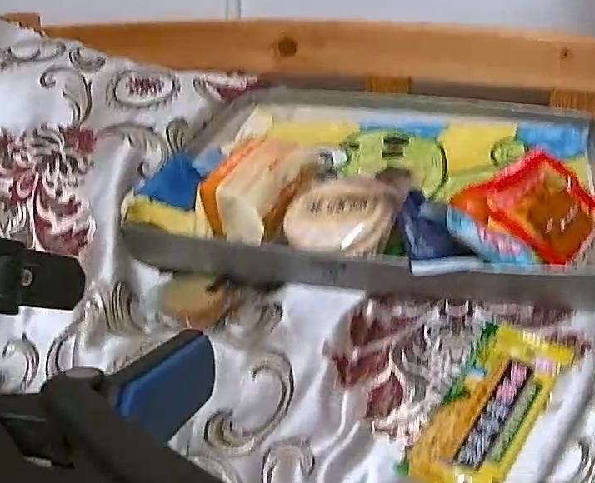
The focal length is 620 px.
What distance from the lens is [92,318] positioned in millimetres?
404

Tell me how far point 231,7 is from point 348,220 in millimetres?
400

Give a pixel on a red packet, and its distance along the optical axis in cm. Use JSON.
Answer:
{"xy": [540, 209], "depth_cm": 43.2}

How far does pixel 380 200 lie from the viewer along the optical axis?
418 mm

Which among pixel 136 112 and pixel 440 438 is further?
pixel 136 112

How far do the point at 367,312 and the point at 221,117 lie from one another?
28.2 centimetres

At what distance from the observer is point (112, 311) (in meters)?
0.416

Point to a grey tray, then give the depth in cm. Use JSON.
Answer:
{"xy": [373, 271], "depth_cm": 38.7}

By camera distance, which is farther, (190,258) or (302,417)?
(190,258)

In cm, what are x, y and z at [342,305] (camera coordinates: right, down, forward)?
(2.9, 4.1, 40.0)

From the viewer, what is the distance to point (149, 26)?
0.666 m

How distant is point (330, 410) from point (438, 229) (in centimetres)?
13.8

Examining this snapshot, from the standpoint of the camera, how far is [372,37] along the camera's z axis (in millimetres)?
589

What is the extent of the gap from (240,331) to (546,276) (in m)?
0.195

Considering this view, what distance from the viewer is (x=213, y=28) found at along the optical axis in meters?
0.642

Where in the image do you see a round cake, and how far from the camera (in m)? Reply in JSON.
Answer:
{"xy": [336, 217], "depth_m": 0.420}

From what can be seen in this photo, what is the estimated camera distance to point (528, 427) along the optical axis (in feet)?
1.005

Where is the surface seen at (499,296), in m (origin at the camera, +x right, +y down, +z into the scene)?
(0.125, 0.036, 0.370)

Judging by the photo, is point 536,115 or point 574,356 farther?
point 536,115

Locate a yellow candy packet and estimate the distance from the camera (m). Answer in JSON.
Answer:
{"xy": [490, 413], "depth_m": 0.317}

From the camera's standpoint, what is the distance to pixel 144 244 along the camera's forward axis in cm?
45.1

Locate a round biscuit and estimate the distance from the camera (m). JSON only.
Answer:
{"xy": [194, 301], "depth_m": 0.430}
